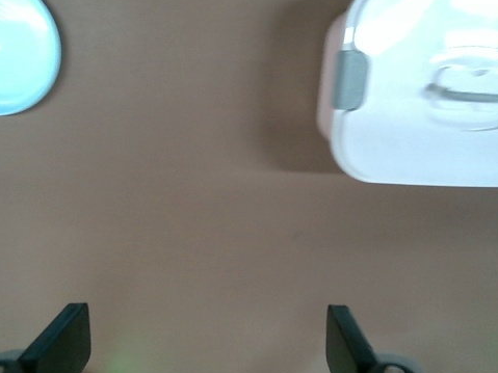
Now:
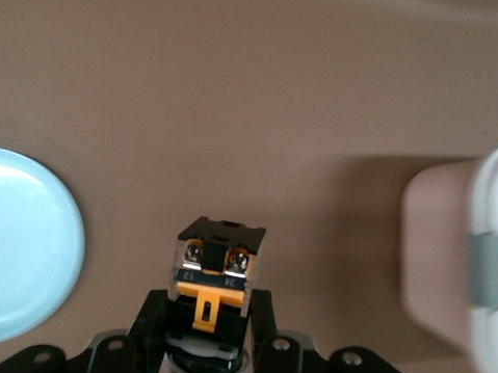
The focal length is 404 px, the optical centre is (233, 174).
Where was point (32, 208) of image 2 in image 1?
[22, 21]
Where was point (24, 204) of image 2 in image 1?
[16, 17]
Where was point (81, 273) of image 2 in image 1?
[62, 75]
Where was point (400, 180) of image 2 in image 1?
[329, 20]
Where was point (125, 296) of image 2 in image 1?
[94, 95]
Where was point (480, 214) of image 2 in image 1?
[347, 35]
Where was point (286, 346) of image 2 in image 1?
on the gripper
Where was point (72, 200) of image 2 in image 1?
[50, 16]
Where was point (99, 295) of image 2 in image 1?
[75, 93]
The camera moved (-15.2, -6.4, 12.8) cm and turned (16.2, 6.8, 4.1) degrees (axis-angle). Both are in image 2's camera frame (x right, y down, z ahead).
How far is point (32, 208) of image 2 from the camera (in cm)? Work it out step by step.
Same point in image 1: (22, 21)
Lens distortion: small
With the camera's turn undone = (22, 21) rotated by (-16.2, -6.8, -4.1) degrees = (-35, 153)
Shift in x = -35 - 32 = -67 px
Pixels from centre = -35 - 233 = -268 px
Depth = (focal length * move right - pixels from centre * move ahead) / shift = (404 * (-15.2) - (-268) * 12.8) / (-67) = (-6140.8 - (-3430.4)) / (-67) = -2710.4 / (-67) = 40.5 cm
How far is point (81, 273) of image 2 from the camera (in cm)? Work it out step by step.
Same point in image 1: (62, 75)
Lens distortion: small
With the camera's turn undone = (62, 75) rotated by (-16.2, -6.8, -4.1) degrees = (4, 203)
Shift in x = 4 - 81 = -77 px
Pixels from centre = 4 - 233 = -229 px
Depth = (focal length * move right - pixels from centre * move ahead) / shift = (404 * (-15.2) - (-229) * 12.8) / (-77) = (-6140.8 - (-2931.2)) / (-77) = -3209.6 / (-77) = 41.7 cm
